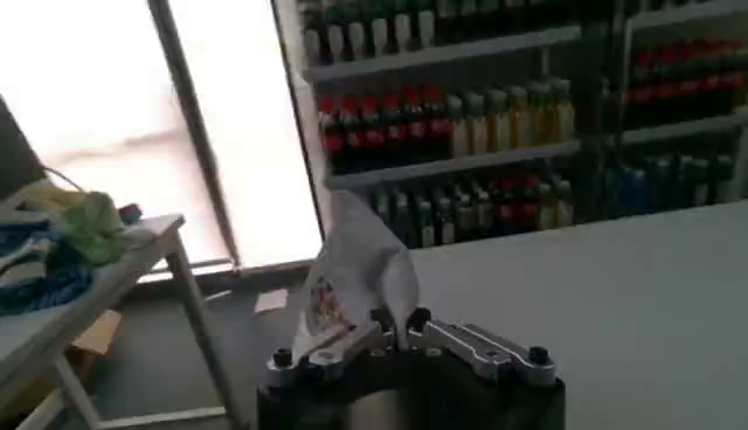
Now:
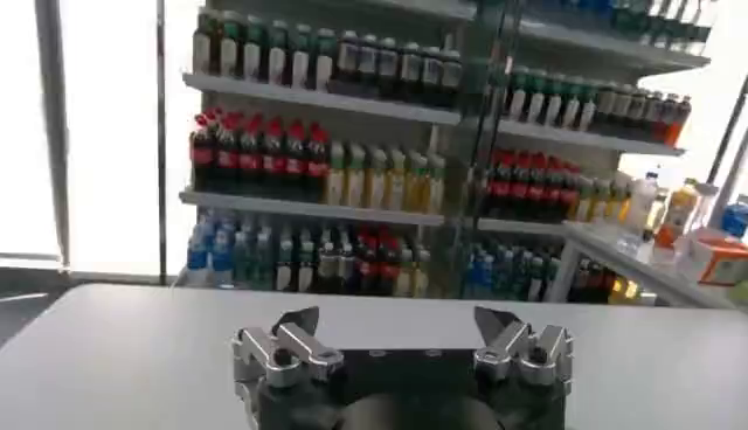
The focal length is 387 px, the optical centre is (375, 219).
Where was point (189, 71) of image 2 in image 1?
[306, 68]
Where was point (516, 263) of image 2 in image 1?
[671, 171]
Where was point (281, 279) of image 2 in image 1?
[425, 239]
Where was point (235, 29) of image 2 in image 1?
[334, 12]
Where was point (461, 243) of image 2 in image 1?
[604, 164]
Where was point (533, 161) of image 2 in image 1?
[676, 52]
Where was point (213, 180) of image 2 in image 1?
[348, 162]
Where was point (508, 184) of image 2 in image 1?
[651, 85]
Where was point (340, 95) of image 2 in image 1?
[448, 45]
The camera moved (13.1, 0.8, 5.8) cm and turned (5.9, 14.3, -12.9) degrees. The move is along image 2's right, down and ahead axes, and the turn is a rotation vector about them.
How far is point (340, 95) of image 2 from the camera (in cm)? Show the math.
Match in image 1: (448, 45)
Lens distortion: small
With the camera's turn undone = (448, 45) rotated by (-5.9, -14.3, 12.9) degrees = (381, 103)
Disparity in x = 381 - 340 = 41 px
Pixels from centre = 381 - 375 = 6 px
Depth = (focal length * move right - pixels from centre * move ahead) / disparity = (387 * 13.1 - 6 * 5.8) / 41 = (5069.7 - 34.8) / 41 = 5034.9 / 41 = 122.8 cm
